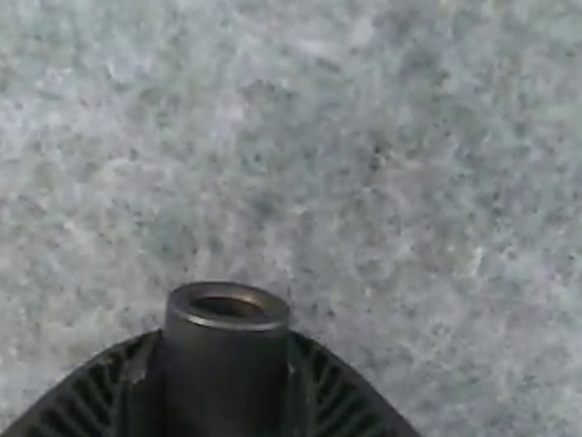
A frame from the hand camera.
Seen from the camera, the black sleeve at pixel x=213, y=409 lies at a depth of 4.2 inches.
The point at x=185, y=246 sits 4.7 inches from the camera.
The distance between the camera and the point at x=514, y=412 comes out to 5.1 inches.
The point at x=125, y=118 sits 4.6 inches from the camera.
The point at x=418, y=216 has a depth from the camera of 4.9 inches.
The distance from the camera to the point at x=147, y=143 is 4.7 inches.
